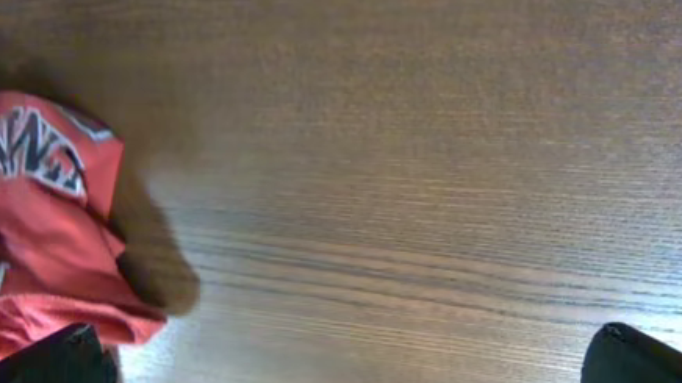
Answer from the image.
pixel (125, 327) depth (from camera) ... 333 mm.
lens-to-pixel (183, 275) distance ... 338 mm.
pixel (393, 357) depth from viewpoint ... 301 mm.
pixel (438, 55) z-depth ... 260 mm.
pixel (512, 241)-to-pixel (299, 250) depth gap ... 40 mm.
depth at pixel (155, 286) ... 347 mm.
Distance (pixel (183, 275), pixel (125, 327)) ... 51 mm.
